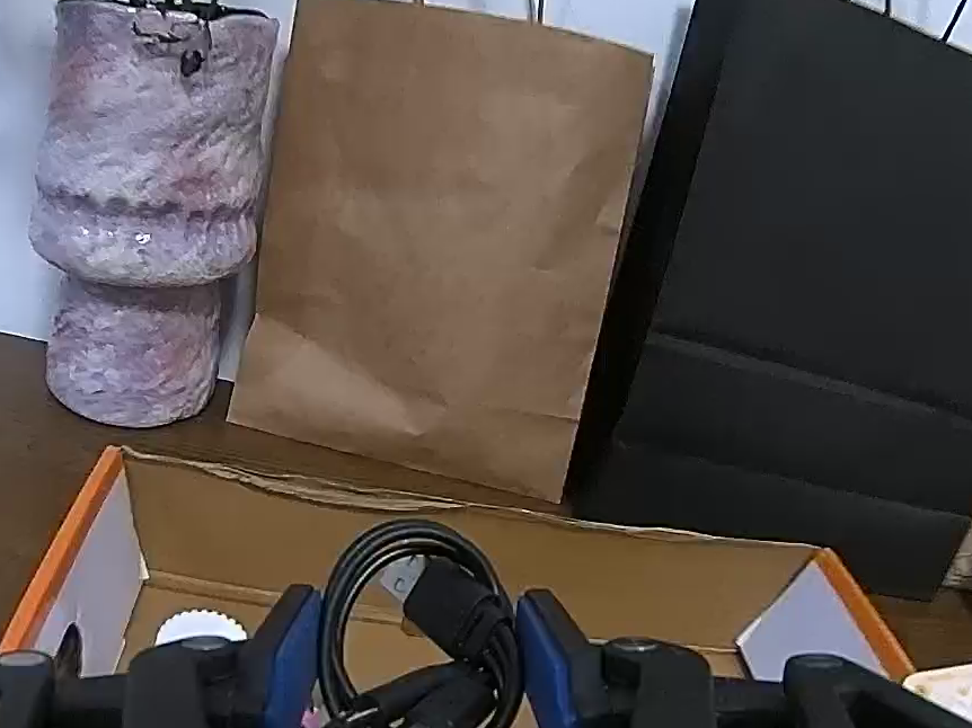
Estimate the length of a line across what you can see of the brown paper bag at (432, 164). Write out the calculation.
True span: about 20.5 cm
Endpoints: (275, 130), (623, 206)
Span in pixels = sqrt((623 - 275)^2 + (206 - 130)^2) = 356 px
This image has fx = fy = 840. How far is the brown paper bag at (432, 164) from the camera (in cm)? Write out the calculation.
Distance = focal length * true span / span in pixels = 840 * 20.5 / 356 = 48.4 cm
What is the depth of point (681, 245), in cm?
40.8
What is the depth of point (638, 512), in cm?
46.8
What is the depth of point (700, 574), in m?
0.37
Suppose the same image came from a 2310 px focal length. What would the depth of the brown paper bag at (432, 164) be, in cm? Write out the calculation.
Distance = focal length * true span / span in pixels = 2310 * 20.5 / 356 = 133.0 cm
